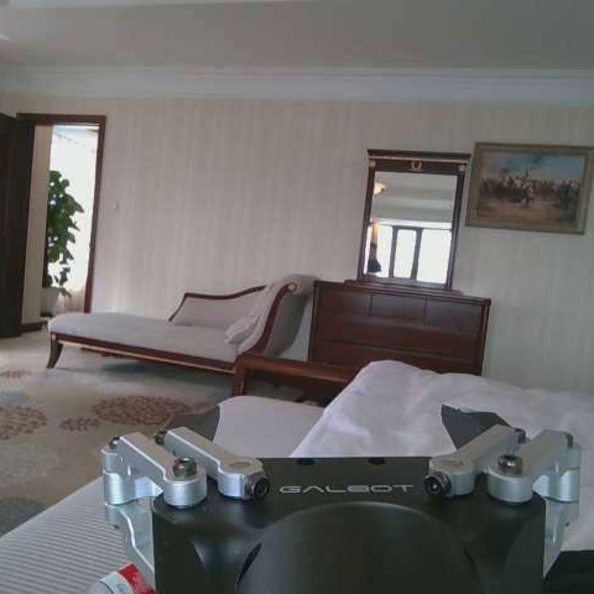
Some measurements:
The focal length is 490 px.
Operator: Not the length, the width: how wide is the framed painting? Reply in plain English.
Robot: 0.79 m
Operator: The dark dresser and the chaise: which one is nearer to the camera? Reply in plain English.
Robot: The nearer one is the dark dresser.
